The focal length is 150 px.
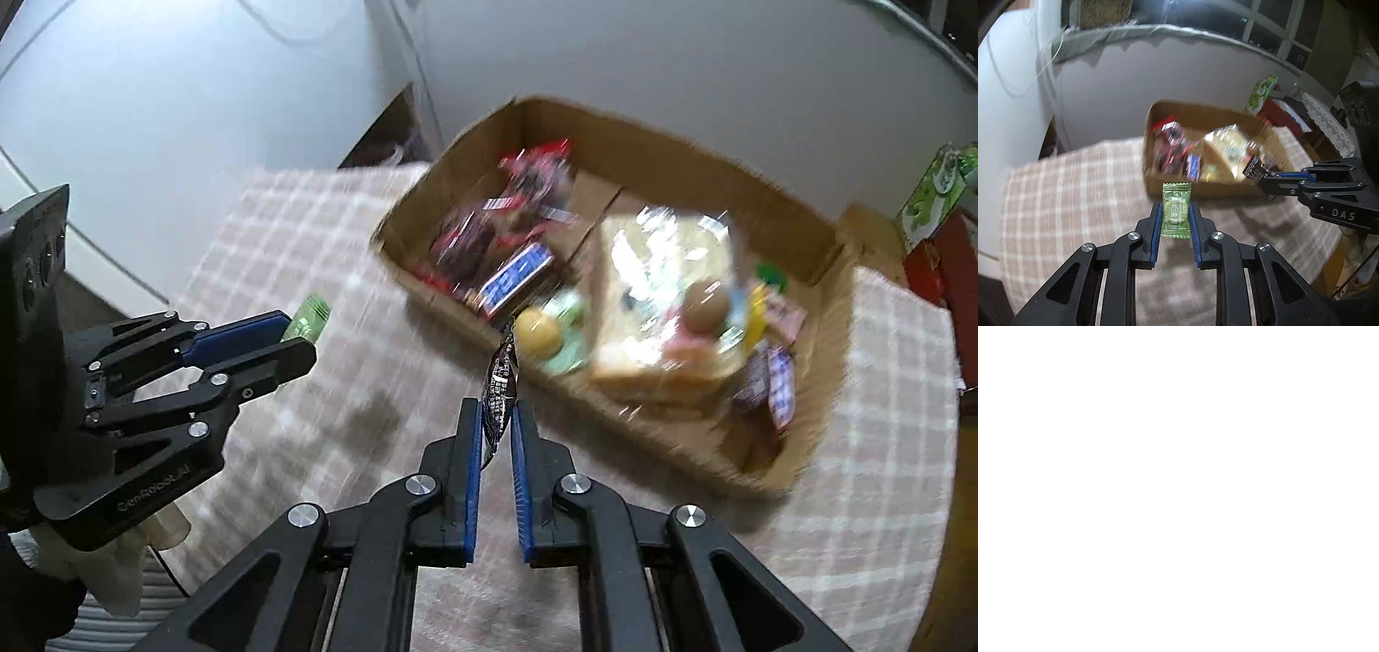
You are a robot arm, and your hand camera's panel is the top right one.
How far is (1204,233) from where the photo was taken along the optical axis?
84mm

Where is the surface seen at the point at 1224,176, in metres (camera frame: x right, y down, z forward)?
(0.081, 0.016, 0.246)

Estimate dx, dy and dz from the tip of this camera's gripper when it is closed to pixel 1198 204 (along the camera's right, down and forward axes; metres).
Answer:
(0.035, 0.022, 0.098)

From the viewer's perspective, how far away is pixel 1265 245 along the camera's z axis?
0.064 metres

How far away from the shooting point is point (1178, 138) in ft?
0.837

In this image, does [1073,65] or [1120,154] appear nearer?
[1120,154]

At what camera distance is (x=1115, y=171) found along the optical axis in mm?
241

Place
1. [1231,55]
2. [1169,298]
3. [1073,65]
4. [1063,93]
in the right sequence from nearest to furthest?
[1169,298] → [1073,65] → [1063,93] → [1231,55]

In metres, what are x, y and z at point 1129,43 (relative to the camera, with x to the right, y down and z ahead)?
(-0.171, -0.454, 0.418)

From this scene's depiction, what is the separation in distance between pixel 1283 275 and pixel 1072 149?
909 mm

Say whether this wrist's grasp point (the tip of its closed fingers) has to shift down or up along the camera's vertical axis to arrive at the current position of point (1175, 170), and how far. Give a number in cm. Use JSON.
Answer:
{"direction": "up", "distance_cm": 2.9}

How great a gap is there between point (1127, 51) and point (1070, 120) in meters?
0.398

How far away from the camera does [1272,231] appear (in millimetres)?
211

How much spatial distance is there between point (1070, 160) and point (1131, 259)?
24.9cm

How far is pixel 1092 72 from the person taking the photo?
0.455 m

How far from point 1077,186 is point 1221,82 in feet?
2.549

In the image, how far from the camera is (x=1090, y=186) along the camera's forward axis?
0.217 m

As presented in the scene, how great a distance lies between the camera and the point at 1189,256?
0.592ft

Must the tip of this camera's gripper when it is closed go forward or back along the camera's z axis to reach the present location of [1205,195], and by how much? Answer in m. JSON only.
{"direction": "forward", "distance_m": 0.091}

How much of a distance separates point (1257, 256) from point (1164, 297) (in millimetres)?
152

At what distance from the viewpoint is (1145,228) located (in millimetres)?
90

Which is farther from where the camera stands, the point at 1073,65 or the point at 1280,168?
the point at 1073,65

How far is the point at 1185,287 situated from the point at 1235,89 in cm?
89.7

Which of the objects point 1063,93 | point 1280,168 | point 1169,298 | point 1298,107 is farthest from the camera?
point 1298,107

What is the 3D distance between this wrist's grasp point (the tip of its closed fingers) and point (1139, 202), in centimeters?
10.3

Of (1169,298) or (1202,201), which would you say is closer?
(1169,298)

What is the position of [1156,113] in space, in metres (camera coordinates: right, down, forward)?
(-0.037, -0.103, 0.284)
